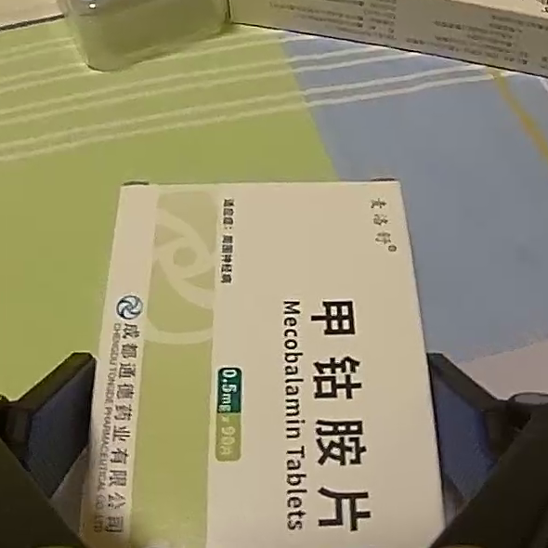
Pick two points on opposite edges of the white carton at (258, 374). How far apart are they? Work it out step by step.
True size ~ 6.7 cm
Endpoints: (96, 372), (427, 378)
Apparent size = sqrt((427 - 96)**2 + (378 - 372)**2) = 331 px
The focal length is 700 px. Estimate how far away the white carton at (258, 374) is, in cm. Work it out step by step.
Distance = focal length * true size / apparent size = 700 * 6.7 / 331 = 14.2 cm
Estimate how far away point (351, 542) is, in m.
0.114
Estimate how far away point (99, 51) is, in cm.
23.2
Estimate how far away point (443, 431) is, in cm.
12.5
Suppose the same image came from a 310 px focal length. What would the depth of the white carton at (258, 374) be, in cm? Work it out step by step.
Distance = focal length * true size / apparent size = 310 * 6.7 / 331 = 6.3 cm
